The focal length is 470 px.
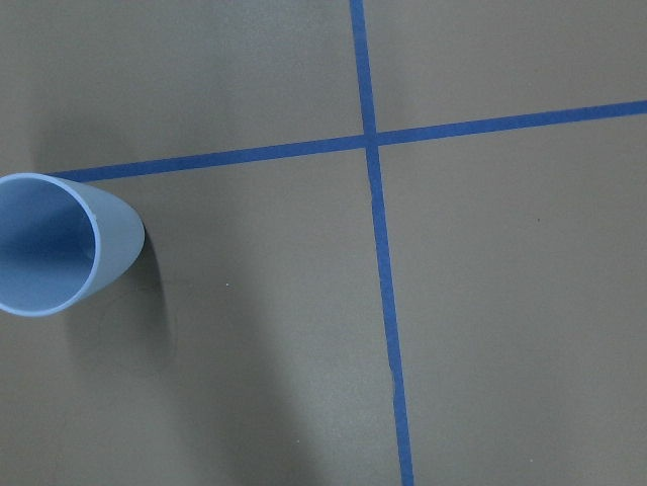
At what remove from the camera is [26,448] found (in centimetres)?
37.7

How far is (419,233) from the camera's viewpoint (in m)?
0.37

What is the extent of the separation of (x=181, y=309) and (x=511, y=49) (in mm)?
326

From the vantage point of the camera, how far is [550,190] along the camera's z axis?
0.37m

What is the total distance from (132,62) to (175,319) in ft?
0.66

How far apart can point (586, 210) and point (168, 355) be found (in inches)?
13.91

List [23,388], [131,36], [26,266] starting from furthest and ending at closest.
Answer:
[23,388], [131,36], [26,266]

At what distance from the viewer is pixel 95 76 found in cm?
35.2

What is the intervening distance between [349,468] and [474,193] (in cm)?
24.6

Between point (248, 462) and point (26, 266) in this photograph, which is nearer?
point (26, 266)

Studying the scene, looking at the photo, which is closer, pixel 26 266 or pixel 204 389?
pixel 26 266

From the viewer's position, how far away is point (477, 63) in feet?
1.17

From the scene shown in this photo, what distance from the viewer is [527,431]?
15.23 inches

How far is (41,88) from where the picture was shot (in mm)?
352

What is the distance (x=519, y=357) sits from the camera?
38.0 cm

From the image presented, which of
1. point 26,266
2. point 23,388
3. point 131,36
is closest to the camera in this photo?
point 26,266

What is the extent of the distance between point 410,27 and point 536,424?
1.098 ft

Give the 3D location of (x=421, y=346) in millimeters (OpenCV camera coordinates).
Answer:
(79, 85, 377)

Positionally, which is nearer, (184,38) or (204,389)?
(184,38)

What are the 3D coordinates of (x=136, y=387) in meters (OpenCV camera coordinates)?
(-0.150, 0.117, 0.375)

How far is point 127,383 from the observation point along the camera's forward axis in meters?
0.38

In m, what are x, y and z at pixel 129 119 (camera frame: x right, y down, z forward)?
(-0.148, -0.093, 0.356)

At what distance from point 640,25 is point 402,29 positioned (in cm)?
18.4
